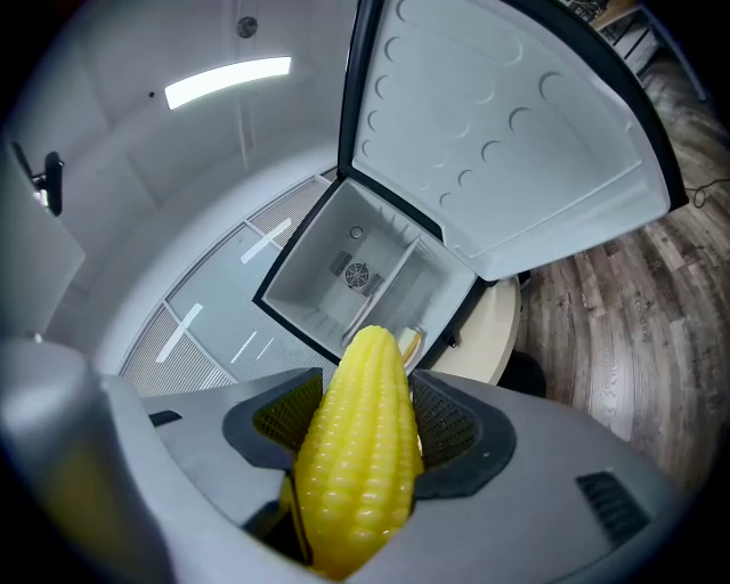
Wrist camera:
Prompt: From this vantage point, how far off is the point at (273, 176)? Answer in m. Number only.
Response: 1.820

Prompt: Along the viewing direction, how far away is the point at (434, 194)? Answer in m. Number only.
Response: 0.284

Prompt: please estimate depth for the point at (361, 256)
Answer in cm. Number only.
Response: 59.3

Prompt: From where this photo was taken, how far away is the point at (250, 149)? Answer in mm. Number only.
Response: 1690

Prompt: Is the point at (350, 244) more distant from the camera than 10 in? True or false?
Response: True.

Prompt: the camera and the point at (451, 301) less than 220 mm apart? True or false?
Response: False.

